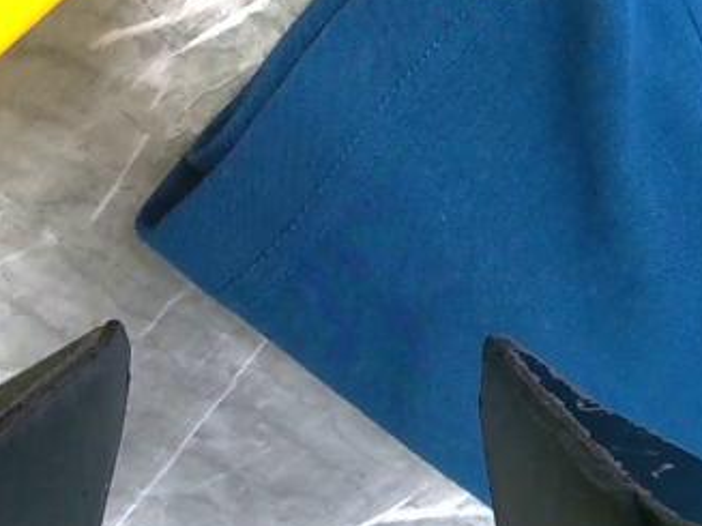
Q1. Tell which is farther away: point x=142, y=284 or point x=552, y=320.
A1. point x=552, y=320

Q2. Depth of point x=673, y=303 from the viewer in millimeters?
A2. 214mm

Q3. How far away does point x=187, y=288 sit from the point where this was shot in millimeters?
A3. 176mm

Q4. Camera-to-point x=361, y=314 range in millimeters?
A4. 188mm

Q5. Quick one: depth of point x=147, y=464 in millimeters?
A5. 187mm

Q6. So how far away from us is point x=531, y=254 in this picture in millimeters?
A6. 197mm

Q7. In the actual world, point x=147, y=464 is how far from point x=531, y=254 in millimeters?
A7. 100mm

